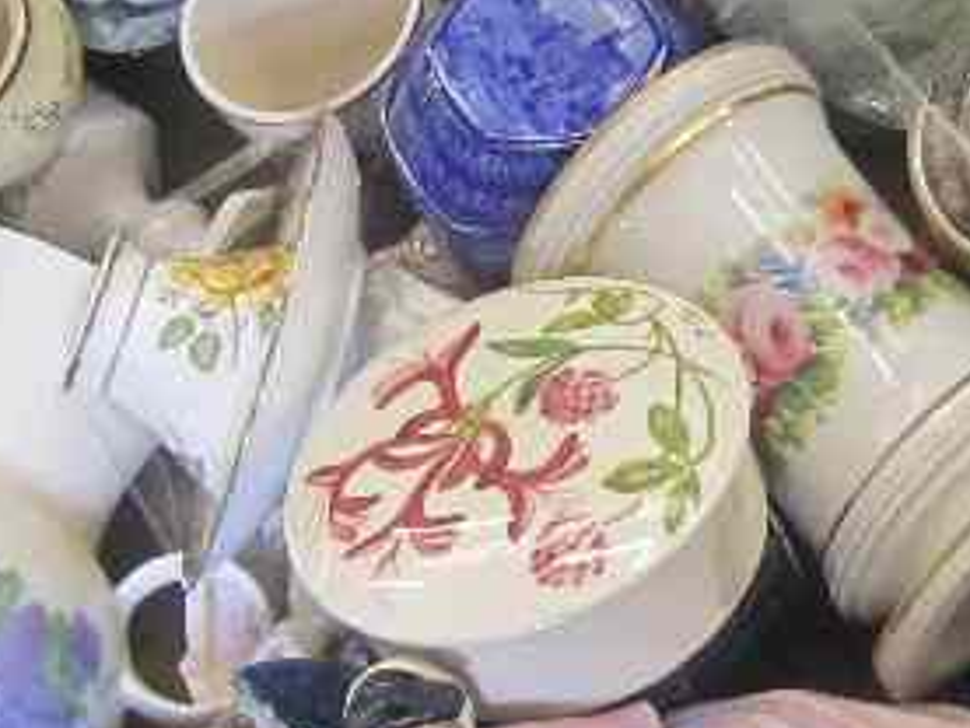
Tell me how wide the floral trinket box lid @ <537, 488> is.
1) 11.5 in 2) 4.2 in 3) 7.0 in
2

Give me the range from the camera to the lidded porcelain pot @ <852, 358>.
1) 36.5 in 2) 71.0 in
1

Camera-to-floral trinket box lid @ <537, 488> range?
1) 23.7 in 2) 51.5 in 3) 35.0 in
3

